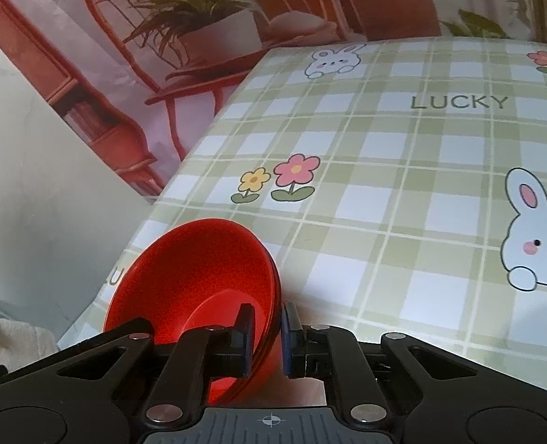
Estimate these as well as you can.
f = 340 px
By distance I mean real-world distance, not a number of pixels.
straight-line distance the spot at pixel x=42, y=54 to the spot at pixel x=125, y=128:
28.7 cm
farther object (the spot at pixel x=451, y=160 | the spot at pixel x=108, y=121):
The spot at pixel x=108, y=121
lens-to-spot at pixel x=42, y=54 distance:
58.5 cm
the spot at pixel x=170, y=192 range from camera:
37.1 cm
depth reading for the spot at pixel x=341, y=292:
21.7 cm
sensor-to-spot at pixel x=125, y=128 distance:
76.9 cm
